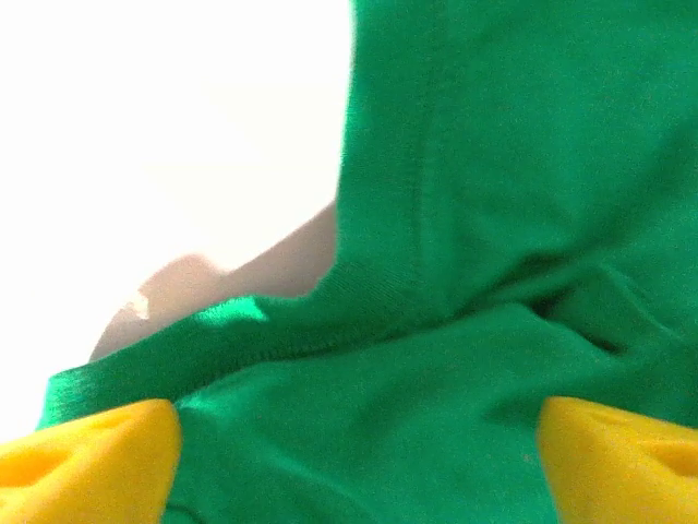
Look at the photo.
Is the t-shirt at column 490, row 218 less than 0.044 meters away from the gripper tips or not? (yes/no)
no
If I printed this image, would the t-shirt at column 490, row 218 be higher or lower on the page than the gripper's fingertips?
higher
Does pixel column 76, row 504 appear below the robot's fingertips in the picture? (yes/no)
yes
